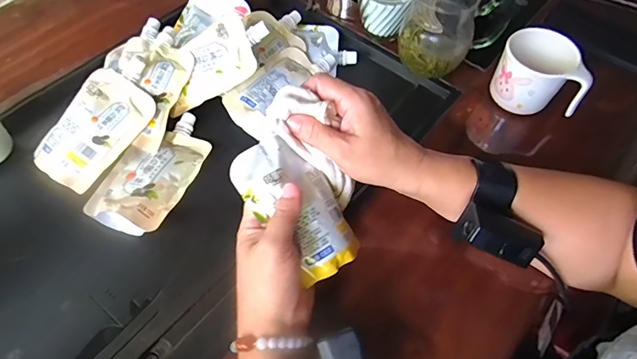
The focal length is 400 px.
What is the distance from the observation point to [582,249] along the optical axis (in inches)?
13.03

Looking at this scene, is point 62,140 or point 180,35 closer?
point 62,140

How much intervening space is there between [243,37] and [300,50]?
0.290 feet

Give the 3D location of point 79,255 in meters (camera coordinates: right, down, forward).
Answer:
(-0.238, 0.075, 0.394)

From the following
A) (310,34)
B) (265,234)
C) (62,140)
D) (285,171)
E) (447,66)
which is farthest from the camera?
(310,34)

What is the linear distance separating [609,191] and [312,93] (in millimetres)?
268

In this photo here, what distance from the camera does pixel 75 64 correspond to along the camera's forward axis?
1.675 ft

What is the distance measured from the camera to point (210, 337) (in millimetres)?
369

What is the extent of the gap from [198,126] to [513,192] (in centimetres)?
34.3

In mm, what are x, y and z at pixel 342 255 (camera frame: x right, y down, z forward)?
(21, 65, 341)

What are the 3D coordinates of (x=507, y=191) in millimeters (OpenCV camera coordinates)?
(162, 10, 341)

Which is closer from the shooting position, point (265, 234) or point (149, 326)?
point (265, 234)

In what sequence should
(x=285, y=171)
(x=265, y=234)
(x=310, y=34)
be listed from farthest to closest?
(x=310, y=34), (x=285, y=171), (x=265, y=234)

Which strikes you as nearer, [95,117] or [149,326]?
[149,326]

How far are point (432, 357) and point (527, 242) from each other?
125 millimetres

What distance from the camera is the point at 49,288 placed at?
381mm

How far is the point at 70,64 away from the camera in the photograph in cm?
51.0

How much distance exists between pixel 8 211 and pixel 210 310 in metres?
0.249

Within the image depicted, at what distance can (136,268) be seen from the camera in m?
0.389

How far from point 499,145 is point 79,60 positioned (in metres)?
0.559

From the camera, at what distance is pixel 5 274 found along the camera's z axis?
1.269 ft

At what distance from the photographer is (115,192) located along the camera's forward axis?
0.405 metres

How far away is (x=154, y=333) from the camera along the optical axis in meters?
0.366
